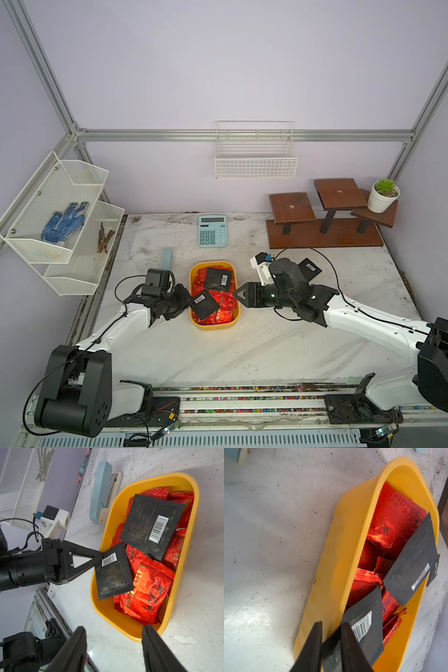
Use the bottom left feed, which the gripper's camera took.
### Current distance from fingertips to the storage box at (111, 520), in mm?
224 mm

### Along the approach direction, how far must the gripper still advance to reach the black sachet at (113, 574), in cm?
13.9 cm

